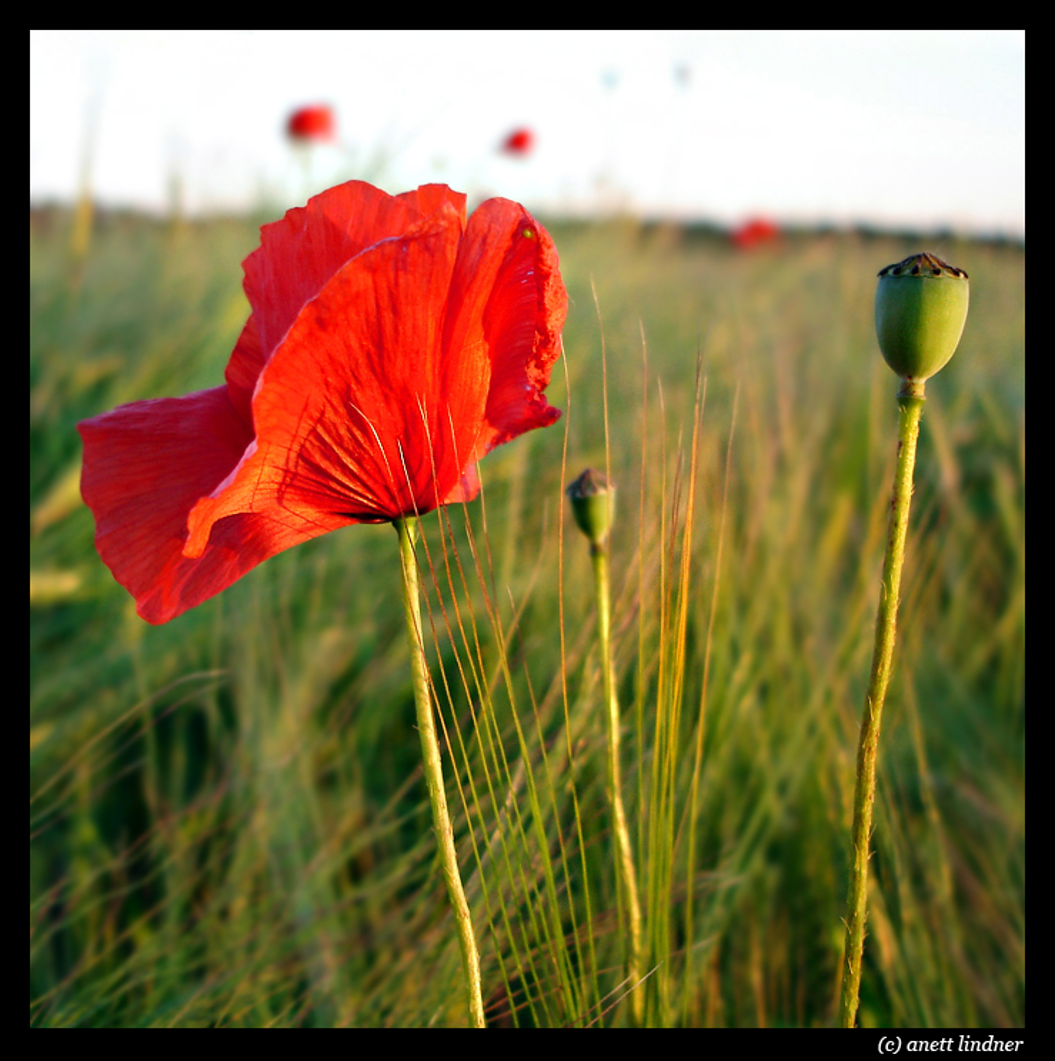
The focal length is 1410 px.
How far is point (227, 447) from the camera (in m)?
0.198
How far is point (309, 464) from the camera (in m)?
0.188
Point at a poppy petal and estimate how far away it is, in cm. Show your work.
Location: (354, 396)
Edge pixels: (203, 553), (454, 210)
Size in the image = √((454 - 203)² + (553 - 210)²) = 425 px
Real size ≈ 5.5 cm
Distance from the camera = focal length × real size / size in the image = 1410 × 5.5 / 425 = 18.2 cm
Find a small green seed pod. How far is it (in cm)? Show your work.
Location: (920, 314)
Edge pixels: (910, 387), (928, 254)
Size in the image = √((928 - 910)² + (387 - 254)²) = 134 px
Real size ≈ 1.7 cm
Distance from the camera = focal length × real size / size in the image = 1410 × 1.7 / 134 = 17.9 cm
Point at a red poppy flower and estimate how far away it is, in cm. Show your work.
Location: (336, 391)
Edge pixels: (109, 563), (546, 233)
Size in the image = √((546 - 109)² + (563 - 233)²) = 548 px
Real size ≈ 7.3 cm
Distance from the camera = focal length × real size / size in the image = 1410 × 7.3 / 548 = 18.8 cm
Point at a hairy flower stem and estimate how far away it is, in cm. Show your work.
Location: (874, 697)
Edge pixels: (840, 1023), (908, 383)
Size in the image = √((908 - 840)² + (1023 - 383)²) = 644 px
Real size ≈ 8.0 cm
Distance from the camera = focal length × real size / size in the image = 1410 × 8.0 / 644 = 17.5 cm
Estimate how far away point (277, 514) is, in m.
0.194
